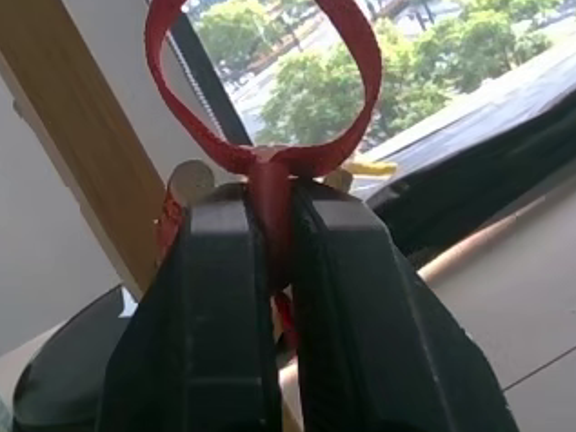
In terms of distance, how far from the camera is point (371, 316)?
0.230 feet

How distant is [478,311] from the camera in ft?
1.343

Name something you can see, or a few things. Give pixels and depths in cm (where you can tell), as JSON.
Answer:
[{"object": "wooden tree stand", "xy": [37, 39], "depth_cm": 17.2}, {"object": "red keychain", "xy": [255, 49]}]

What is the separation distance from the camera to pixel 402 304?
0.239 ft

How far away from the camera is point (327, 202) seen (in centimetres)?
9.0

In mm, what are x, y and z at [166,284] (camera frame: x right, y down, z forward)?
(-13, 7, 75)

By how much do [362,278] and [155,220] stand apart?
11.7 centimetres

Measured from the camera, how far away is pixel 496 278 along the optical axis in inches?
16.99

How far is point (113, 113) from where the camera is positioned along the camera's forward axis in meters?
0.179

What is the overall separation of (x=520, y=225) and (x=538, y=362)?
14.3cm

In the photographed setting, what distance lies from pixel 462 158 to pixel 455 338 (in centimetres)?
42.5

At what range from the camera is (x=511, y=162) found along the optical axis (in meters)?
0.497

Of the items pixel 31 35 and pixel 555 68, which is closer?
pixel 31 35

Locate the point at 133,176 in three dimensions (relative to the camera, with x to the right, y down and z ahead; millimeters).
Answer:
(-40, -10, 181)

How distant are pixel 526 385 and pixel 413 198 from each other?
0.166 m

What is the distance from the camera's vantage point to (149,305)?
74mm

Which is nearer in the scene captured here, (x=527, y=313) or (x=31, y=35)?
(x=31, y=35)
